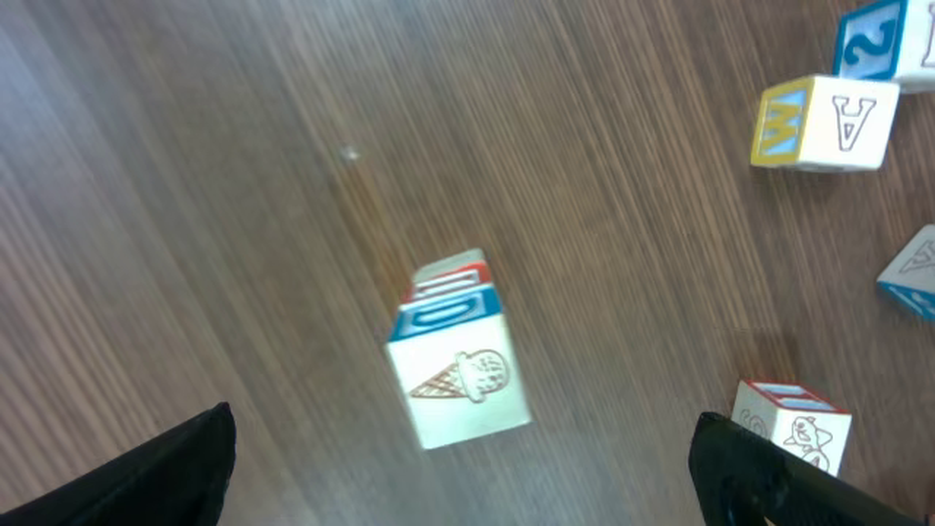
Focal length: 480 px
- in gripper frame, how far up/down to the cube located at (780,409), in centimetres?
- 6.0 cm down
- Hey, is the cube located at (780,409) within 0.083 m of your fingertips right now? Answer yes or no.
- no
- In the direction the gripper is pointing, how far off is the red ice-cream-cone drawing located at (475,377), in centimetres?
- 2.1 cm
